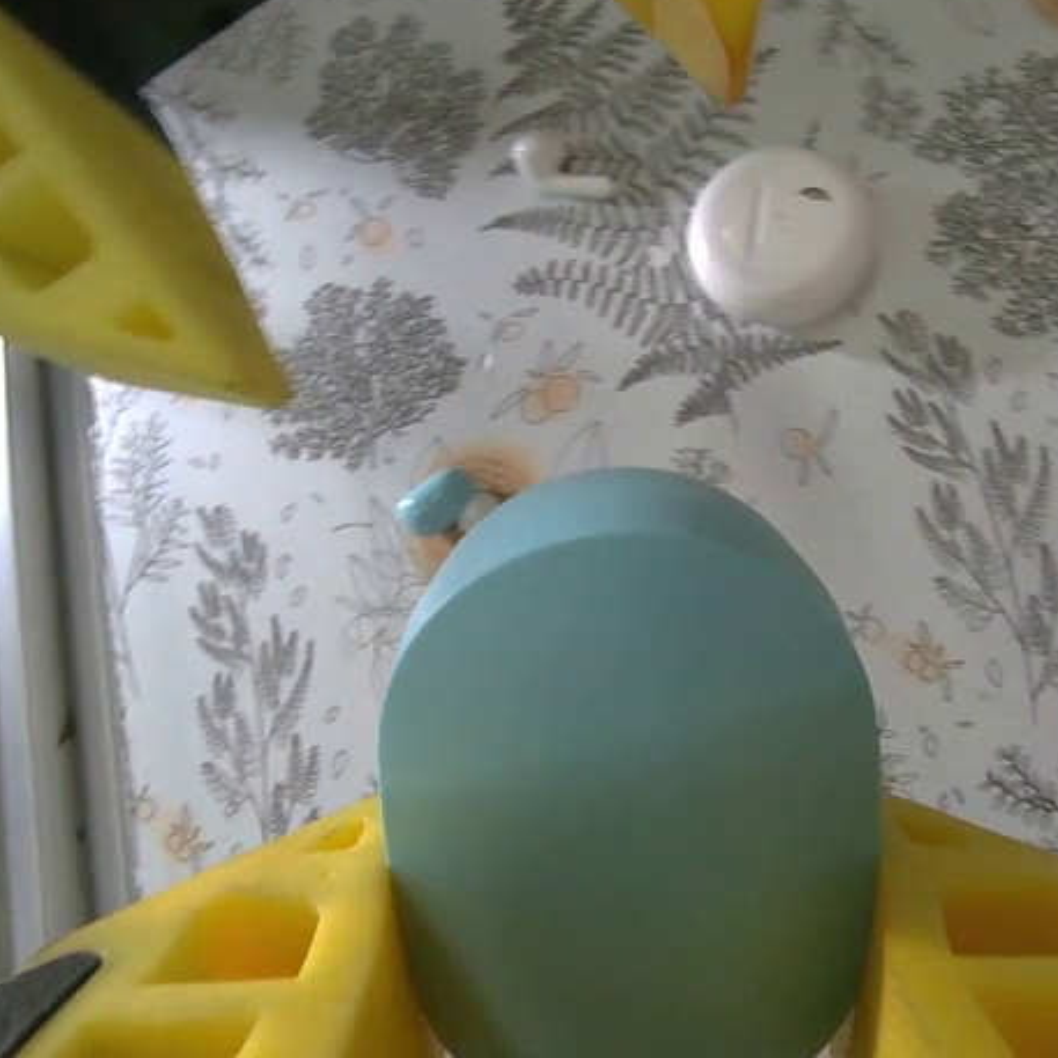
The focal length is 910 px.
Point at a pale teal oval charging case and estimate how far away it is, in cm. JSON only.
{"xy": [630, 751], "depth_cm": 6.7}
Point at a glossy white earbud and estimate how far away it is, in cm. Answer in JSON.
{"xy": [538, 156], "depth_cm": 26.3}
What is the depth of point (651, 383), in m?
0.252
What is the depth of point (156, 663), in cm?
25.7
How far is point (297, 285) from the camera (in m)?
0.278
